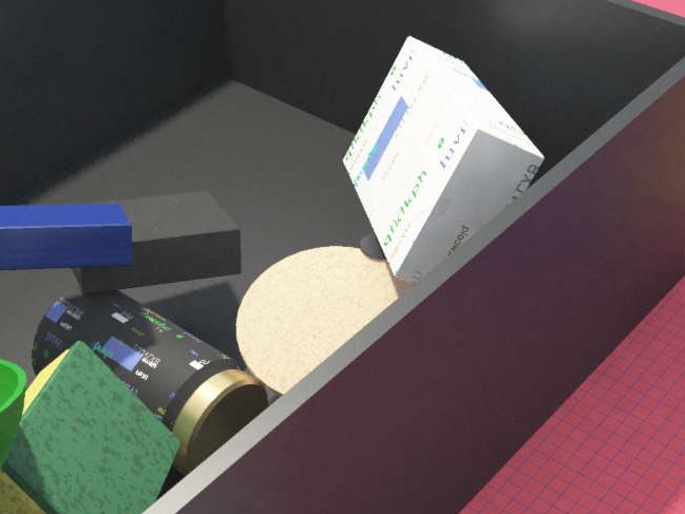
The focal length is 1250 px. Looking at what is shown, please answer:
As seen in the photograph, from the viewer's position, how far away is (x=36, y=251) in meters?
0.607

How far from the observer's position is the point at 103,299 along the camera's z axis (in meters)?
0.671

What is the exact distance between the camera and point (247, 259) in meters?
0.796

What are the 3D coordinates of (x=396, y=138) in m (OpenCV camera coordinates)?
(0.030, -0.067, 0.707)

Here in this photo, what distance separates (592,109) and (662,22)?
0.079m

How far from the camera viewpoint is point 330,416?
0.488 metres

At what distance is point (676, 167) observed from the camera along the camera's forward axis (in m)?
0.685

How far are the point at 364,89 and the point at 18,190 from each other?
248 mm

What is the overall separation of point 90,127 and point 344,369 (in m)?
0.456

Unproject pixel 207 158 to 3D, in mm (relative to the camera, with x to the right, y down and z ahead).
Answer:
(-96, -70, 884)

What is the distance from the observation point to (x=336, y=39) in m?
0.866

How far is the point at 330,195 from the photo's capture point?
2.778 feet

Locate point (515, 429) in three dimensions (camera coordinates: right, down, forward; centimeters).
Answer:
(9.1, 9.0, 65.4)

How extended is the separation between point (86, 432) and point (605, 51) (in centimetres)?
37.0

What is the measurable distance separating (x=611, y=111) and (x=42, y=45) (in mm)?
367

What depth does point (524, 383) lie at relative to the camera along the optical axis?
2.090 ft

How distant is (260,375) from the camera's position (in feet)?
2.094
